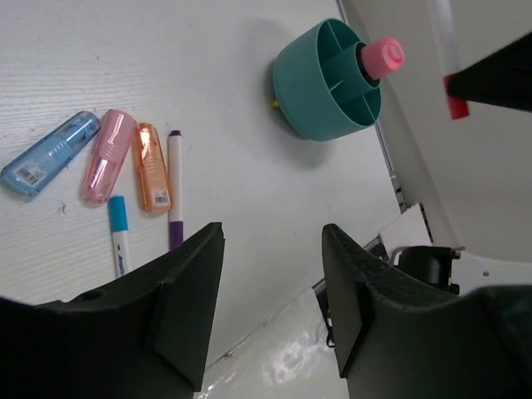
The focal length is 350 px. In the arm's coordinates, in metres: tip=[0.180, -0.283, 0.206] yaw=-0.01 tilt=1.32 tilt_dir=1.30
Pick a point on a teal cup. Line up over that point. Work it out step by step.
Teal cup: at (322, 81)
Going straight down, the gripper lands at: (106, 266)
Error right in the image: about 0.174 m
Error up in the image: about 0.217 m
Image right, in the arm's axes = (cos(yaw), sin(yaw)) = (cos(-0.01), sin(-0.01)) = (1.000, -0.010)
Image up, in the arm's axes = (-sin(yaw), cos(yaw)) = (0.010, 1.000)
Move = error right * image right + error up * image up = 0.174 * (1.000, -0.010) + 0.217 * (0.010, 1.000) = (0.176, 0.215) m
New position = tip + move = (0.180, -0.283) + (0.176, 0.215) = (0.356, -0.068) m
Length of the move = sqrt(0.176^2 + 0.215^2) = 0.278 m
Lined up already (within 0.02 m)? 0.278 >= 0.02, so no
